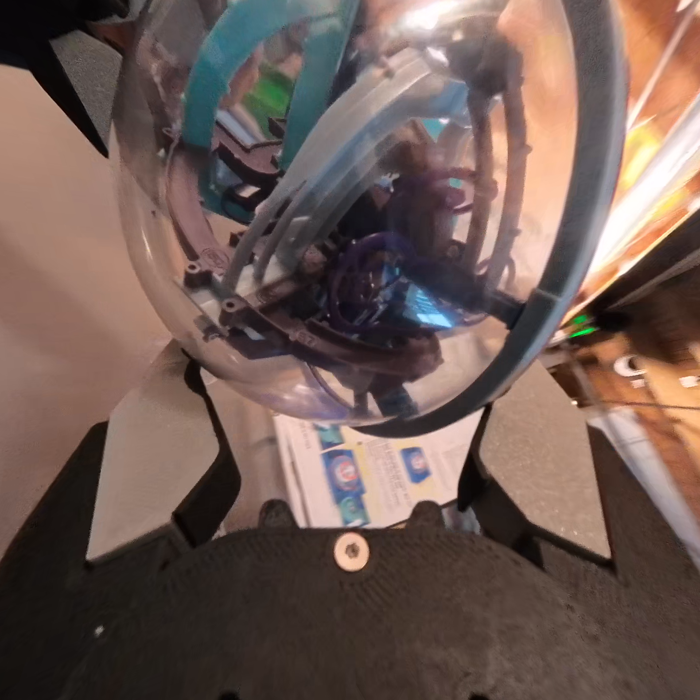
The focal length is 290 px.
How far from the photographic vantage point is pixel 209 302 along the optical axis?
0.262 feet

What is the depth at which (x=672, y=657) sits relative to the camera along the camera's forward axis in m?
0.042

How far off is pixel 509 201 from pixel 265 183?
0.057 m

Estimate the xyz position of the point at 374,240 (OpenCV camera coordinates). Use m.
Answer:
(0.006, -0.026, 0.070)

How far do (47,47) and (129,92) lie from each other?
88mm

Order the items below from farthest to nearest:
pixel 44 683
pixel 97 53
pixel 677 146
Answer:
pixel 677 146 → pixel 97 53 → pixel 44 683

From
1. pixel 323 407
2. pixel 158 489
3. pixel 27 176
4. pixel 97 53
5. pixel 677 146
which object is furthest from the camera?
pixel 677 146

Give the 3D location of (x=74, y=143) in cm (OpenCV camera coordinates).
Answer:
(-40.3, -30.2, 42.9)

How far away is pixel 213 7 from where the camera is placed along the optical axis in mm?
70

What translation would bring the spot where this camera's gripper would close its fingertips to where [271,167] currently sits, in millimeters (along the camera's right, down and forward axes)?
(-18, -30, -82)

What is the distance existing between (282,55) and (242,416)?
508 millimetres

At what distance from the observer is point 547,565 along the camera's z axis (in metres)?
0.052

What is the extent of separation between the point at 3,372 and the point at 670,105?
4.048 metres

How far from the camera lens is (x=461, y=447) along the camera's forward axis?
545 millimetres

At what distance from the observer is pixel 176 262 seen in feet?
0.265

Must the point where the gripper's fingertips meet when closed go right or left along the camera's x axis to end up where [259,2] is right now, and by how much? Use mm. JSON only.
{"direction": "left", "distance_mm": 20}

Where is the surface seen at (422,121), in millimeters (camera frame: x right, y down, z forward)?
(16, -49, 63)

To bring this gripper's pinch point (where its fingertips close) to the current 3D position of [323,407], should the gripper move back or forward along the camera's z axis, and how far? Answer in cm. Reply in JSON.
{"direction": "back", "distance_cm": 6.2}

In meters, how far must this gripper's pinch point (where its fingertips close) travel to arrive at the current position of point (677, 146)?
2.765

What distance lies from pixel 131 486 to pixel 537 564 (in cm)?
8.2

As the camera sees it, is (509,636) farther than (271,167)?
No

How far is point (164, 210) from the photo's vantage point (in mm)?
80

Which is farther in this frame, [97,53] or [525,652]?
[97,53]

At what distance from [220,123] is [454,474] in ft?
1.862

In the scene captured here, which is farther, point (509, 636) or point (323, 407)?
point (323, 407)

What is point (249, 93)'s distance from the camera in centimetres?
6.9

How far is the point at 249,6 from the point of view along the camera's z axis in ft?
0.218
